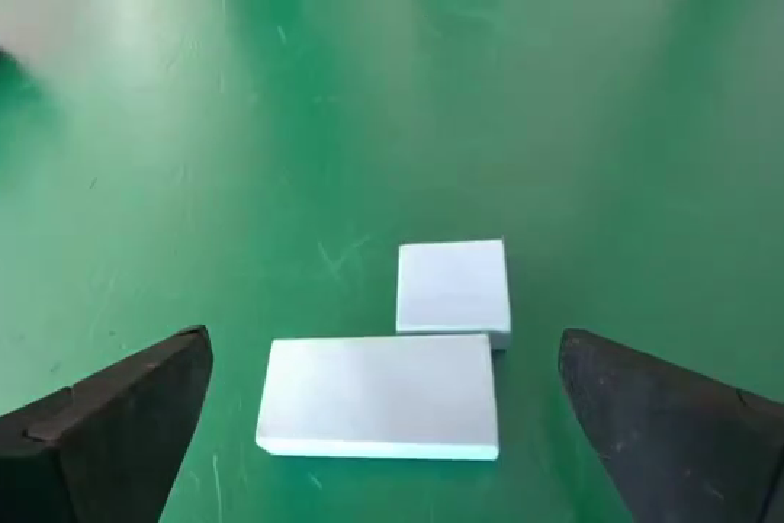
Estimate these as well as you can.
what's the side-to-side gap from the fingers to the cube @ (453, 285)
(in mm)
In the left-right direction, the cube @ (453, 285) is displaced from the claw by 19 mm right.
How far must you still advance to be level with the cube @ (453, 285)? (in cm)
Counting only the direction the gripper points, the cube @ (453, 285) is ahead of the jaw tips by 2.0 cm.
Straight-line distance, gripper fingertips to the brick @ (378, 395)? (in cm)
From the end effector fingertips to the brick @ (378, 395) it is 1.3 cm.
